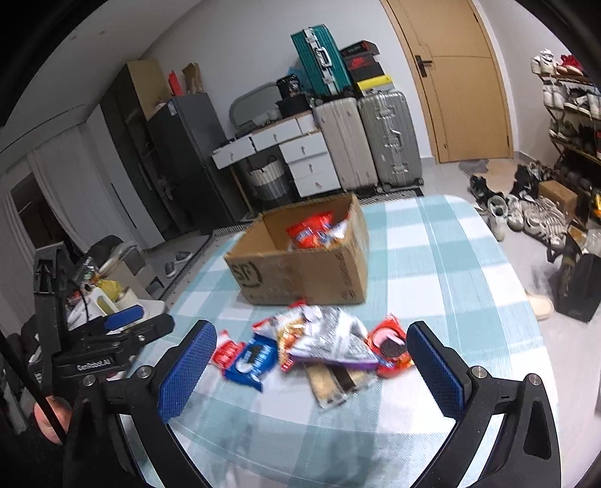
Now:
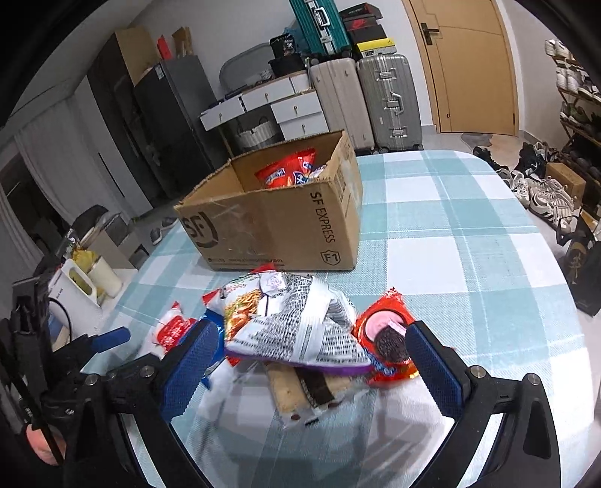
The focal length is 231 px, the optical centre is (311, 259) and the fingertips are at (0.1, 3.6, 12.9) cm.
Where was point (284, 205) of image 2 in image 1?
[316, 261]
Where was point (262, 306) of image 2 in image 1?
[308, 329]
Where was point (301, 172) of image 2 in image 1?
[322, 230]
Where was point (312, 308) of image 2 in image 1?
[342, 328]
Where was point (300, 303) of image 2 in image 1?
[334, 325]
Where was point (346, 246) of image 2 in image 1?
[358, 287]
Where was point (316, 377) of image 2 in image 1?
[342, 372]
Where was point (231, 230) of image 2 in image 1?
[274, 276]
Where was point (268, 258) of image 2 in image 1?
[301, 296]
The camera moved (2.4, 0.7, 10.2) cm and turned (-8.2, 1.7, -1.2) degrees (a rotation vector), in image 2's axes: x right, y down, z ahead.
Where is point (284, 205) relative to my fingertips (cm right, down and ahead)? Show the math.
Same point in image 1: (316, 261)
Lens distortion: too large to triangulate
Estimated depth ≈ 20.5 cm
Right of the camera = (x − centre x) × depth / focal length = (284 − 311) × 20.5 / 231 = -2.4 cm
Down from the camera = (y − centre y) × depth / focal length = (205 − 259) × 20.5 / 231 = -4.8 cm
Offset = (right, down, depth) − fingertips = (-2.4, -4.8, 20.5) − (0.1, 3.6, 12.9) = (-2.5, -8.4, 7.6) cm
If I closed now, would that point be between the fingertips? no
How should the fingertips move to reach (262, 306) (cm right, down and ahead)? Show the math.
Same point in image 1: (308, 329)
Lens distortion: small
With the camera's turn undone = (308, 329) rotated by (8.2, -1.7, 1.2) degrees = (300, 294)
Shift in x = 300 − 262 = 38 px
Pixels from centre = 300 − 311 = -11 px
Depth = (focal length × move right − pixels from centre × move ahead) / shift = (231 × 2.4 − (-11) × 10.2) / 38 = (554.4 − (-112.2)) / 38 = 666.6 / 38 = 17.5 cm
Right of the camera ≈ -3.8 cm
Down from the camera ≈ 3.7 cm
Offset = (right, down, depth) − fingertips = (-3.8, 3.7, 17.5) − (0.1, 3.6, 12.9) = (-3.9, 0.1, 4.6) cm
If I closed now, would that point be between the fingertips? no
